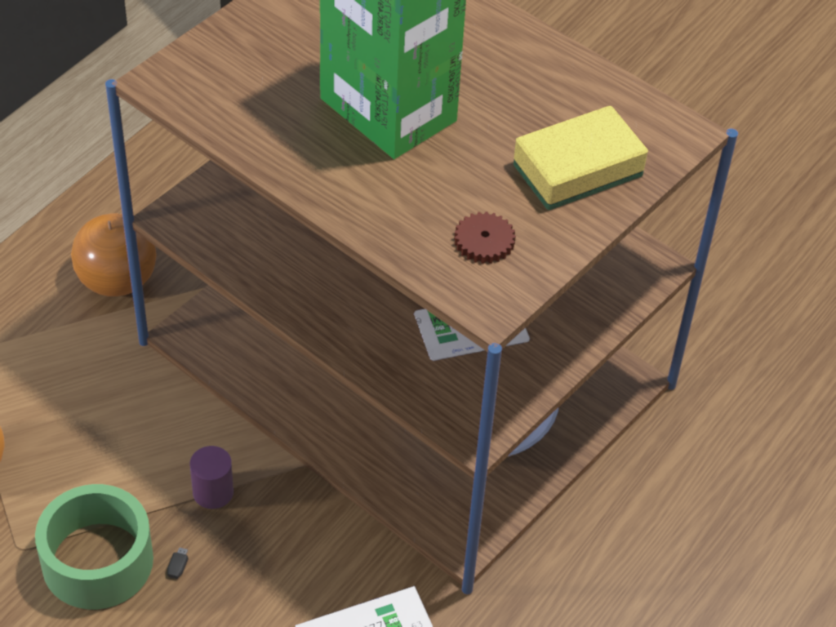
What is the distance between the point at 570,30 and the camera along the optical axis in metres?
2.006

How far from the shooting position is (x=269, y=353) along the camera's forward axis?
5.526ft

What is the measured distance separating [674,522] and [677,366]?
5.96 inches

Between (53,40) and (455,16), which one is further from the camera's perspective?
(53,40)

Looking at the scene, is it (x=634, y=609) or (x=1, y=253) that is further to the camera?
(x=1, y=253)

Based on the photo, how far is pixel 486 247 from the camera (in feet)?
4.382

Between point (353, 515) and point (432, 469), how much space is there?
0.270 feet

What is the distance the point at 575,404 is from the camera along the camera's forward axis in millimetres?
1660

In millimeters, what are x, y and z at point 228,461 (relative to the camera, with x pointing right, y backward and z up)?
(-165, -1563, -129)

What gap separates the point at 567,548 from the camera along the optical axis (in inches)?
62.01

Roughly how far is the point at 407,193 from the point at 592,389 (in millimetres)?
376

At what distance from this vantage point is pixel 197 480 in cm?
155.6

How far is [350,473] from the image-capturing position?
1602 millimetres

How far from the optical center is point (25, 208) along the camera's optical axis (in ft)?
9.526

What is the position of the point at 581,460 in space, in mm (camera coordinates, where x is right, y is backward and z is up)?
(147, -1621, -132)

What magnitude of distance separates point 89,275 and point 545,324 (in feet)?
1.498

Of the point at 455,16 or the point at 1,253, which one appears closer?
the point at 455,16
